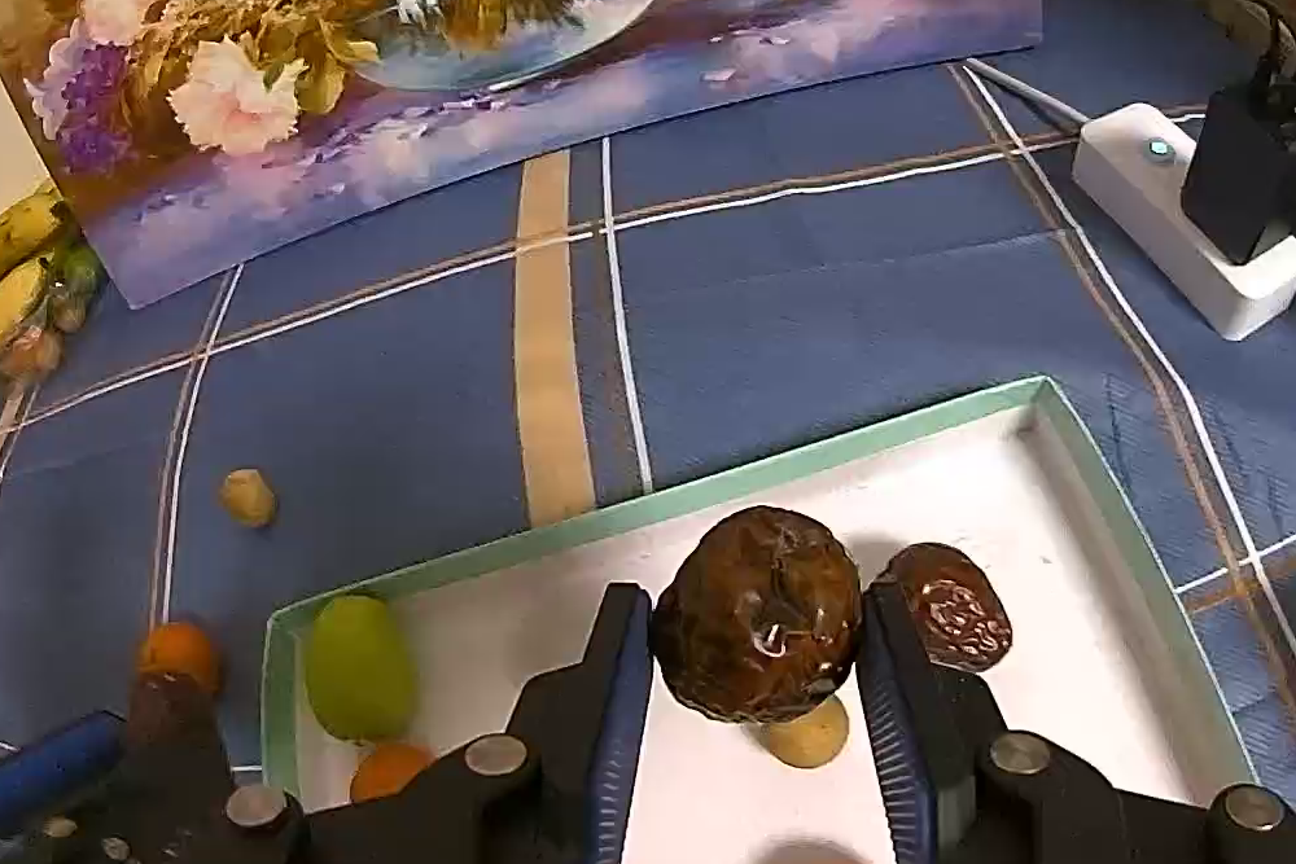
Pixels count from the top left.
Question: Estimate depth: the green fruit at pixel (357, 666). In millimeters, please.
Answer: 222 mm

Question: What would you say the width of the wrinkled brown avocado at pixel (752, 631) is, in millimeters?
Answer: 27 mm

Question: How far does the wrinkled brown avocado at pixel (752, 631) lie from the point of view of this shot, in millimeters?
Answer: 101 mm

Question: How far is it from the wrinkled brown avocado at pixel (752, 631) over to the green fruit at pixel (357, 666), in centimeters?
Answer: 18.2 cm

